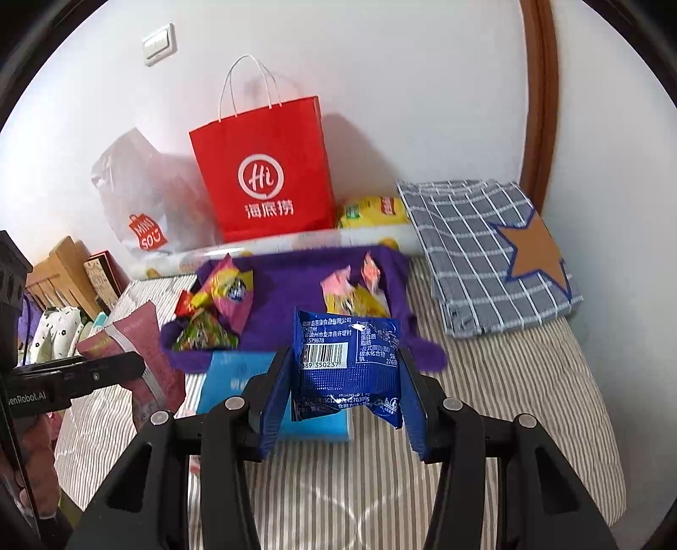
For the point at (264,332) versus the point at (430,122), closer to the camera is the point at (264,332).
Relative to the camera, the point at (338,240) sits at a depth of 43.0 centimetres.
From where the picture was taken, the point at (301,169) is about 39.0 centimetres away.
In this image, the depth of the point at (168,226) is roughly 42.1 centimetres.
